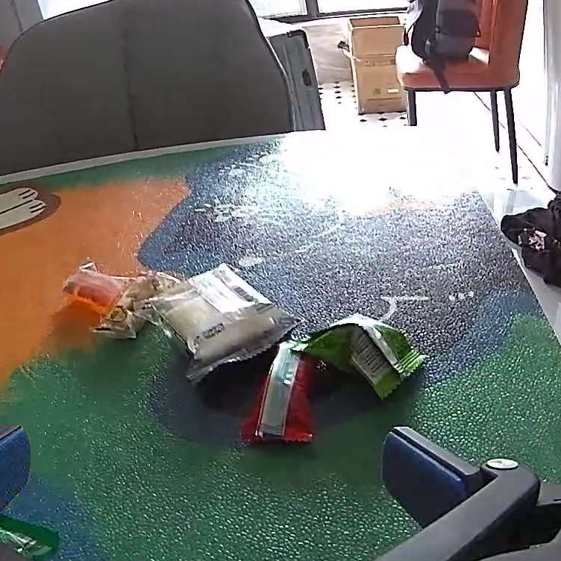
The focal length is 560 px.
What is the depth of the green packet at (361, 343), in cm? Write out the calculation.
Real size ~ 3.0 cm
Opposite edges: (346, 371), (375, 320)
Apparent size = sqrt((375 - 346)**2 + (371 - 320)**2) = 59 px
Depth = focal length * real size / apparent size = 560 * 3.0 / 59 = 28.5 cm
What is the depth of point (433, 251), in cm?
36.2
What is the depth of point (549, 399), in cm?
24.3
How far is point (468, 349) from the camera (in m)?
0.286
